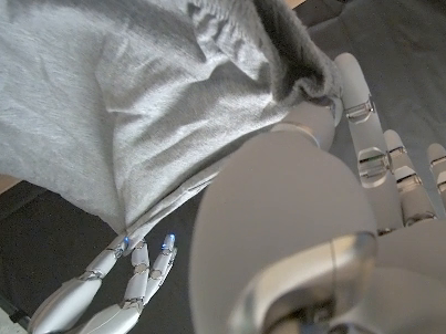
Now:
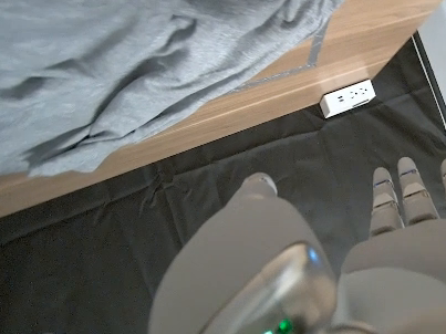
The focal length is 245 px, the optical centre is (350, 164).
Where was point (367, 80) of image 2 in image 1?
out of view
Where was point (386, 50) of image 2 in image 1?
out of view
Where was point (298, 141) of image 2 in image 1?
[319, 31]
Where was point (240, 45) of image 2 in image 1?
out of view
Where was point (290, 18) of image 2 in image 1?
out of view
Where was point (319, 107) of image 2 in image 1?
out of view
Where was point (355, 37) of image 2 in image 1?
out of view
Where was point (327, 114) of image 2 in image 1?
out of view
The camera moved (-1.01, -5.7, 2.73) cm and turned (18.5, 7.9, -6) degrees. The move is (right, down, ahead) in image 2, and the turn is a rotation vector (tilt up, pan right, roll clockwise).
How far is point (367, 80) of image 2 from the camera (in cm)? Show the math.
In image 1: out of view, so can't triangulate
Depth ≈ 67.7 cm
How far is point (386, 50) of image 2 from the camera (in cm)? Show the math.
In image 1: out of view, so can't triangulate
Depth ≈ 52.4 cm
